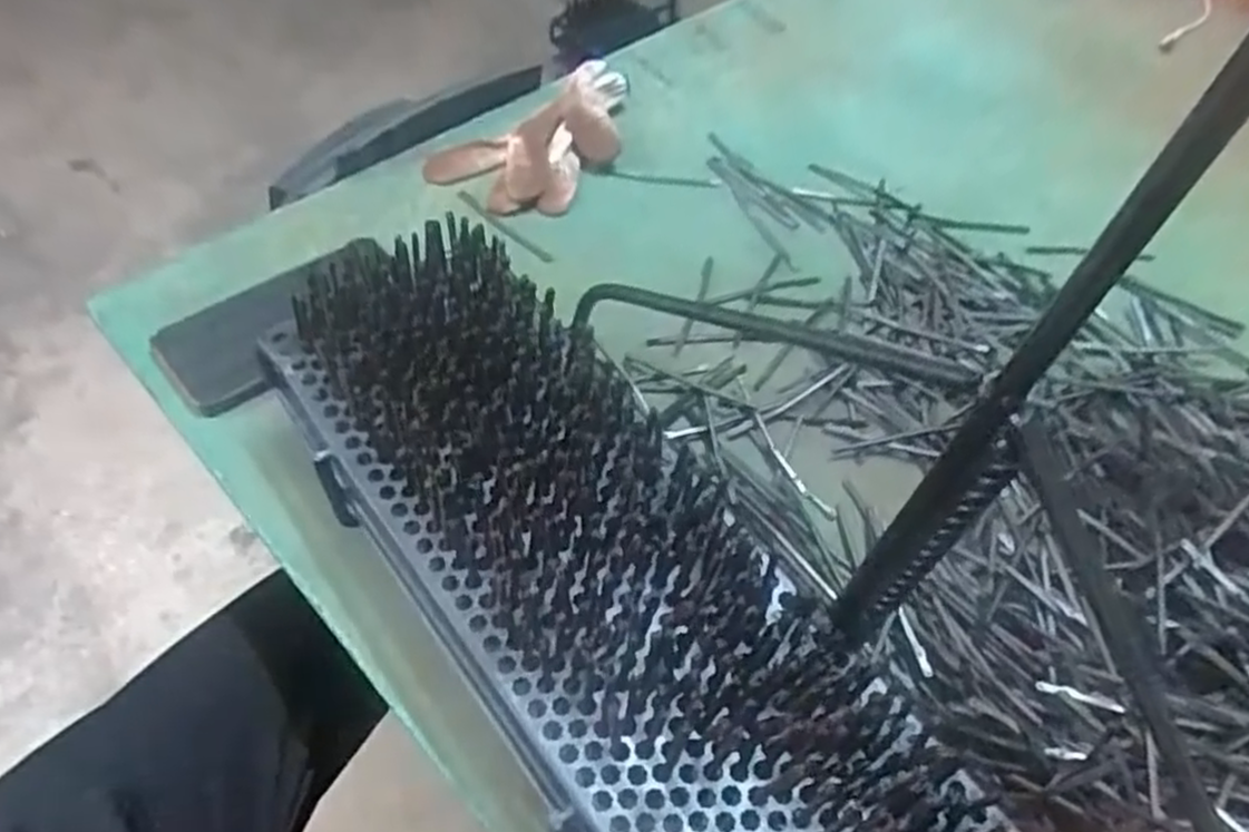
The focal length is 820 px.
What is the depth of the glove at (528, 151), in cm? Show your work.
Opposite edges: (432, 185), (619, 72)
Physical size ≈ 16.7 cm
Size in the image = sqrt((619 - 432)^2 + (185 - 72)^2) = 218 px
Distance = focal length * physical size / size in the image = 820 * 16.7 / 218 = 62.8 cm
